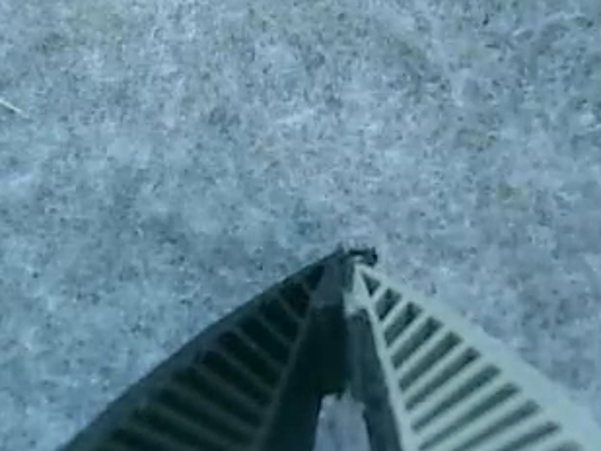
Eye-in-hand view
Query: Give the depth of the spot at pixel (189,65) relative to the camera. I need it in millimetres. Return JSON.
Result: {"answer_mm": 137}
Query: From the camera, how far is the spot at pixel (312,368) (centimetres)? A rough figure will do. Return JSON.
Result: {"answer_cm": 11}
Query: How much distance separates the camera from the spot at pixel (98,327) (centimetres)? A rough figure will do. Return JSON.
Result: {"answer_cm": 14}
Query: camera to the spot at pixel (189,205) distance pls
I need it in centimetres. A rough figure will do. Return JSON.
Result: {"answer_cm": 14}
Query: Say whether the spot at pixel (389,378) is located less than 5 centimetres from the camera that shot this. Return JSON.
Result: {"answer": false}
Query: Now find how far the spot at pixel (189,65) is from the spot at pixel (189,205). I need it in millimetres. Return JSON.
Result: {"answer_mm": 22}
